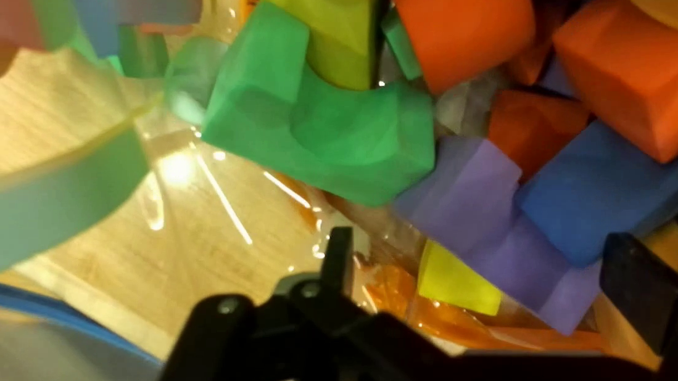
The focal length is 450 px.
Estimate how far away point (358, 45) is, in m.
0.15
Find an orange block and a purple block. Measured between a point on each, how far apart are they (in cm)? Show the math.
Orange block: at (638, 66), depth ≈ 12.8 cm
Purple block: at (458, 206), depth ≈ 15.5 cm
Offset across the image ≈ 6.2 cm
Depth offset = 15.5 - 12.8 = 2.7 cm
Distance = √(offset across the image² + depth offset²) = √(6.2² + 2.7²) = 6.8 cm
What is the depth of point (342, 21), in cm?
14.9
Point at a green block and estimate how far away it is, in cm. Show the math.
Position in the image: (342, 138)
Edges: (222, 65), (434, 154)
Size in pixels = √((434 - 222)² + (154 - 65)²) = 230 px
Real size ≈ 8.1 cm
Depth = focal length · real size / size in pixels = 450 · 8.1 / 230 = 15.8 cm
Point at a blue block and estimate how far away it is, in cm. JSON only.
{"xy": [600, 192], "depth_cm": 15.0}
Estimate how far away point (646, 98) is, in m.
0.13
